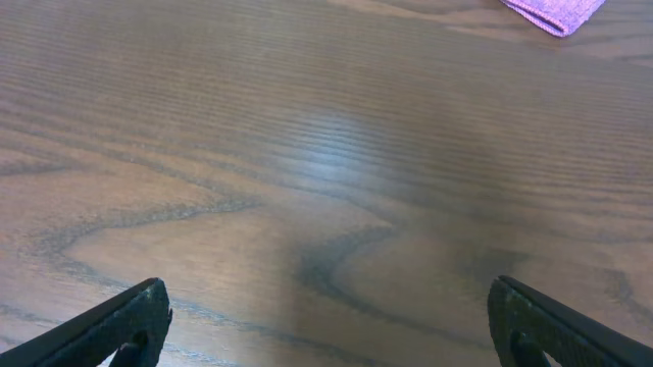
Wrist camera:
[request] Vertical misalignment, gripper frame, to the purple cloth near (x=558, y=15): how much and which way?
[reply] 8 cm up
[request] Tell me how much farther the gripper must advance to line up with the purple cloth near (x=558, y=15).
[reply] 23 cm
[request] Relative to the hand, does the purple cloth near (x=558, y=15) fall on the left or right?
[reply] Right
